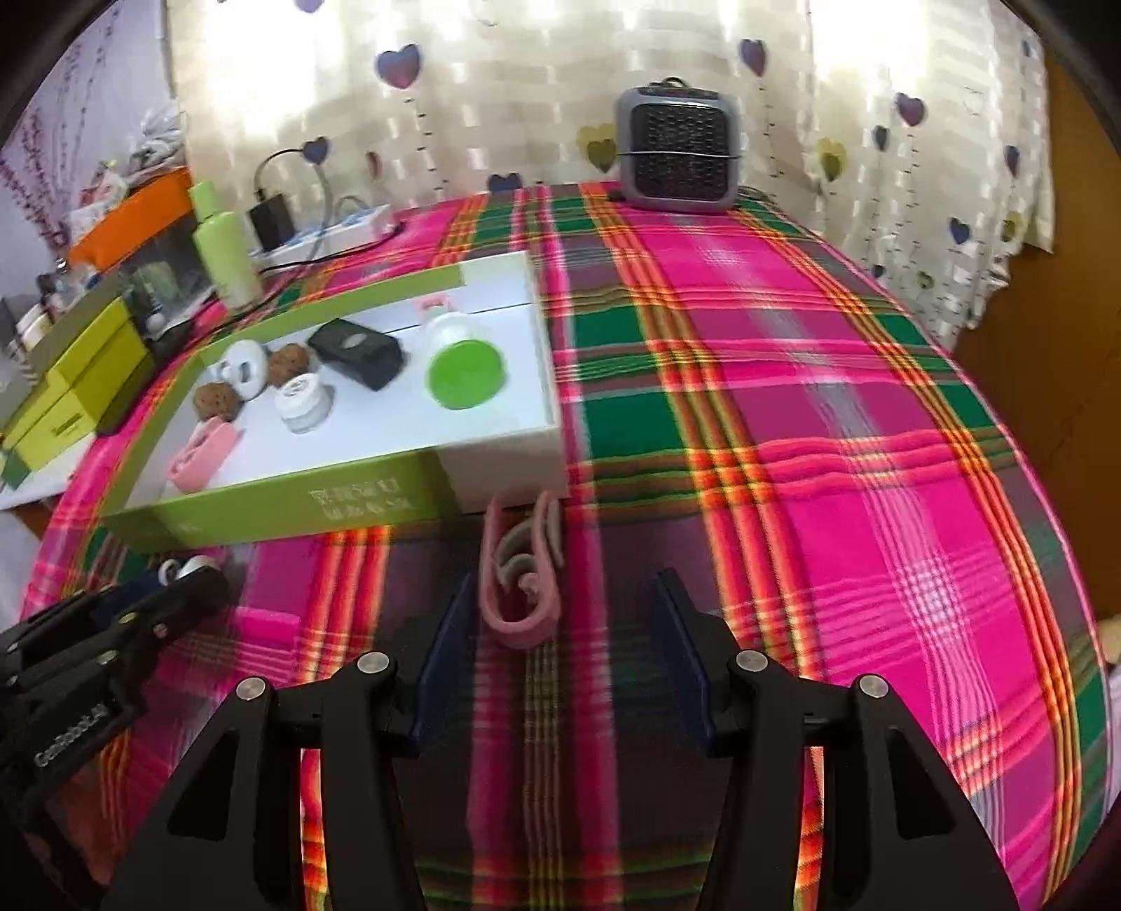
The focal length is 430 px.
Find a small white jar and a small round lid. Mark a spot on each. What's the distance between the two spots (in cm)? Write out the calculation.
Small white jar: at (305, 396), depth ≈ 18.1 cm
Small round lid: at (469, 371), depth ≈ 17.5 cm
Difference across the image ≈ 8.4 cm
Depth difference = 18.1 - 17.5 = 0.6 cm
Total distance = √(difference across the image² + depth difference²) = √(8.4² + 0.6²) = 8.4 cm
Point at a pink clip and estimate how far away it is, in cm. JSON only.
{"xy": [527, 555], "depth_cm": 13.6}
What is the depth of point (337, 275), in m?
0.335
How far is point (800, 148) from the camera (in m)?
0.378
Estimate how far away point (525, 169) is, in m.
0.465
